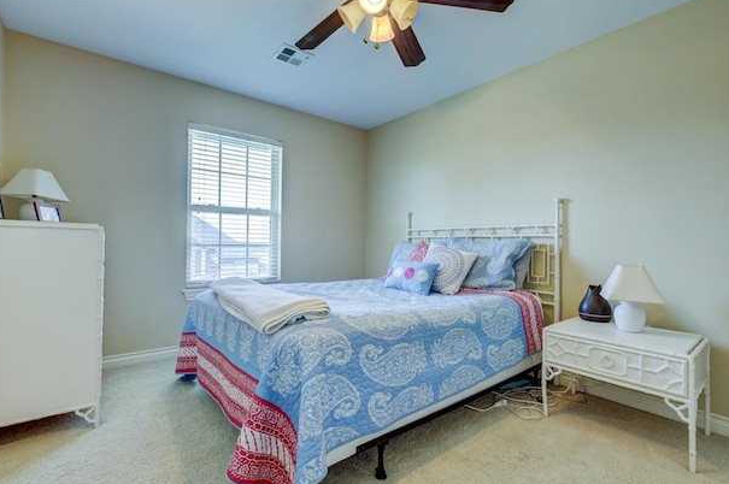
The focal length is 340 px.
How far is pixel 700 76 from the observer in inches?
81.5

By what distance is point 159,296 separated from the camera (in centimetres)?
310

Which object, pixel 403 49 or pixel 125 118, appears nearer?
pixel 403 49

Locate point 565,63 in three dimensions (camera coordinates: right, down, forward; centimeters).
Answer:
(158, -140, 264)

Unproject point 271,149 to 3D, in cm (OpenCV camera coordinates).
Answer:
(-103, -102, 378)

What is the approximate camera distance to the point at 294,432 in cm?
126

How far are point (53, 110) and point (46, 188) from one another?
0.78 meters

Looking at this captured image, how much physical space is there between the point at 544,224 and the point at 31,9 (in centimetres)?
397

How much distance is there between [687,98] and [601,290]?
131cm

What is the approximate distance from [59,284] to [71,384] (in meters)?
0.57

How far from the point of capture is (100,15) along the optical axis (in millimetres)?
2326

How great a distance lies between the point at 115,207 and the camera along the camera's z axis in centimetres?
290

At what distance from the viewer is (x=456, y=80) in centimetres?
311

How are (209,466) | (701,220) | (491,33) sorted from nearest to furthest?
(209,466) < (701,220) < (491,33)

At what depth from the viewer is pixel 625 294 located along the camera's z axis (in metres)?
1.91

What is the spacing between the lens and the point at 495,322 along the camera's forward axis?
212cm

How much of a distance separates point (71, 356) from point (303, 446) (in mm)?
1598

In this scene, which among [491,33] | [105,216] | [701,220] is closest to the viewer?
[701,220]

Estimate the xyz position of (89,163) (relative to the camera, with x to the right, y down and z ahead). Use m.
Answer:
(-2.25, -0.65, 2.80)

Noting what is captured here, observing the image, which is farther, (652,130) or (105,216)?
(105,216)

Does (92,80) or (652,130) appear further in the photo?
(92,80)

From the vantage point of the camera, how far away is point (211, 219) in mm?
3397

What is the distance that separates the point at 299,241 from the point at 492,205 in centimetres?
215
